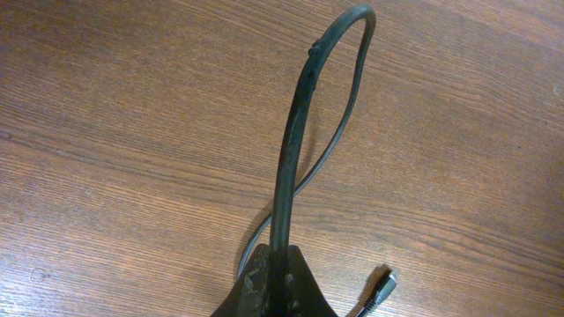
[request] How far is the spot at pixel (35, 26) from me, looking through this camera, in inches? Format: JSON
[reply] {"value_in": 9.9}
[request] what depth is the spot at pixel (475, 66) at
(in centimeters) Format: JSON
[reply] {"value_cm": 32.8}
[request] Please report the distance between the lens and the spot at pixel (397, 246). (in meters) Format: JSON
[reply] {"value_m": 0.289}
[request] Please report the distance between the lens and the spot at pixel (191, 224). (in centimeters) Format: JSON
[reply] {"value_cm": 25.7}
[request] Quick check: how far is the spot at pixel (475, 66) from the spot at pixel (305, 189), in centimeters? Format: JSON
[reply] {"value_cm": 24.8}
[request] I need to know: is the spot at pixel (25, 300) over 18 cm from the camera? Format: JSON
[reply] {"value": true}
